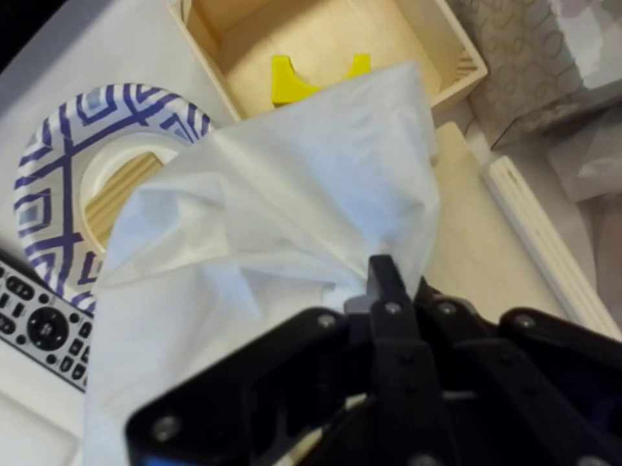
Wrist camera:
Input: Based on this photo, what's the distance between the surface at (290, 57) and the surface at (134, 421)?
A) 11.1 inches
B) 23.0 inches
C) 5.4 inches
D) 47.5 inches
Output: A)
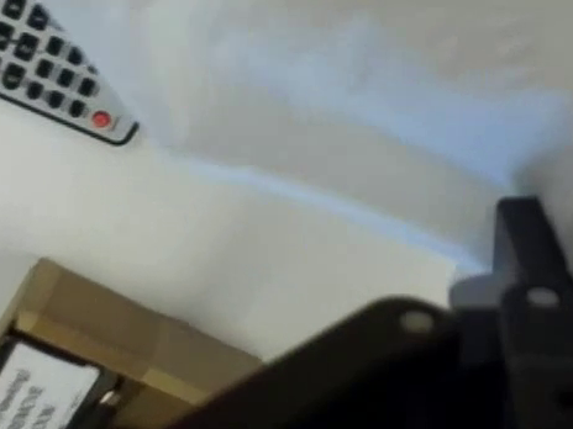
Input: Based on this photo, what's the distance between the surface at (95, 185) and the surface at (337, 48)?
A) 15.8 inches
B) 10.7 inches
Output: B)
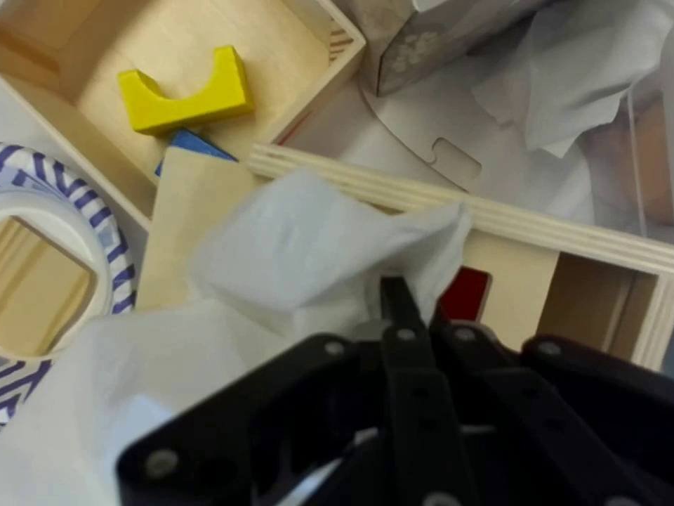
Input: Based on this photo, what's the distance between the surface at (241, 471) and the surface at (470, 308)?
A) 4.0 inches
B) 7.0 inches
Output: A)
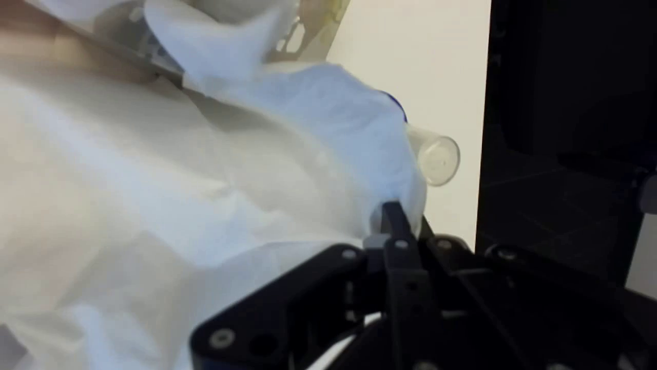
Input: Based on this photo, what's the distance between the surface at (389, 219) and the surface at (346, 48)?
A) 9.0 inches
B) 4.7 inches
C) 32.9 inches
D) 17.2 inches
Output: A)
